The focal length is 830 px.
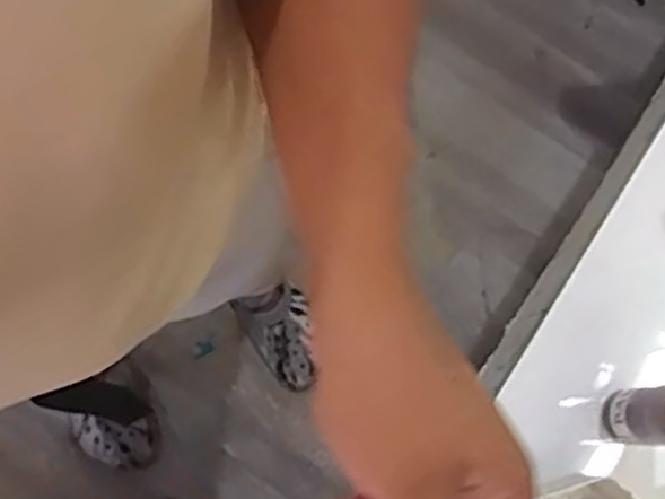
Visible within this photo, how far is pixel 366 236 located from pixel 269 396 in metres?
1.064

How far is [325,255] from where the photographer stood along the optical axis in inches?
12.38

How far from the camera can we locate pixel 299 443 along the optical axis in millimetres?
1310

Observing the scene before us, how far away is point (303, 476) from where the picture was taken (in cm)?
129.1

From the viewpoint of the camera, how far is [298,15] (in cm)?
34.5

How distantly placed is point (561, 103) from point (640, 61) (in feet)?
0.478

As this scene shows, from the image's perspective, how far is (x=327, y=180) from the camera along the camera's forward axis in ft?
1.054

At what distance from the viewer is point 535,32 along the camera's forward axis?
4.931 feet

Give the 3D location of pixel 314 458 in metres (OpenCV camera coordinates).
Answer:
(-0.028, 0.331, 1.292)

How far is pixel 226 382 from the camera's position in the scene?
1.352m

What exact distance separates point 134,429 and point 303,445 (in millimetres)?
263

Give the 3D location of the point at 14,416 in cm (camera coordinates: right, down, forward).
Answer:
(-50.2, 26.4, 130.0)

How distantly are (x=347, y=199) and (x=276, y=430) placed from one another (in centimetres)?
105.8

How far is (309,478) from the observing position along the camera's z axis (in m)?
1.289

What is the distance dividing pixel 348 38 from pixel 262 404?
106.2cm

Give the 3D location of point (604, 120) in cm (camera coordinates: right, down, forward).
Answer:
(46.2, -21.8, 141.3)

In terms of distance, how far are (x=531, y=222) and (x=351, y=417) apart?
3.834 ft

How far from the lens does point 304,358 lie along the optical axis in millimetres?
1302
